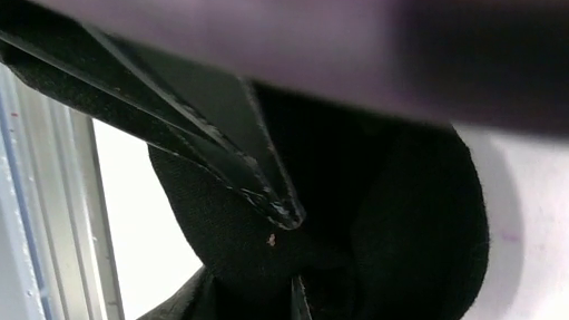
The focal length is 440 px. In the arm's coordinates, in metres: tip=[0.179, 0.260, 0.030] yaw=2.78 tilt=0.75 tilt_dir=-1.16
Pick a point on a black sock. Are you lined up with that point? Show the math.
Black sock: pixel (404, 238)
Going straight down, the gripper lands at: (290, 242)
Offset right in the image ≈ 0.047 m
Offset up in the image ≈ 0.019 m
Image right, in the arm's axes = (cos(yaw), sin(yaw)) = (cos(2.78), sin(2.78)) = (-0.935, 0.354)
Image up, in the arm's axes = (-sin(yaw), cos(yaw)) = (-0.354, -0.935)
Move = offset right * image right + offset up * image up = 0.047 * (-0.935, 0.354) + 0.019 * (-0.354, -0.935) = (-0.051, -0.001) m
Goal = tip + move = (0.179, 0.260) + (-0.051, -0.001) = (0.128, 0.259) m
Distance to move = sqrt((-0.051)^2 + (-0.001)^2) = 0.051 m
Lined up (within 0.02 m)? 0.051 >= 0.02, so no
